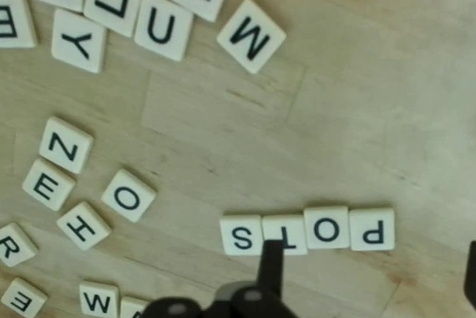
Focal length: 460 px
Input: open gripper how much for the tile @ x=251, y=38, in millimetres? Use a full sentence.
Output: The real-world width of the tile @ x=251, y=38 is close to 19 mm.
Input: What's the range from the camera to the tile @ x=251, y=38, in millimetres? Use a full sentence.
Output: Measured from the camera, the tile @ x=251, y=38 is 164 mm away.
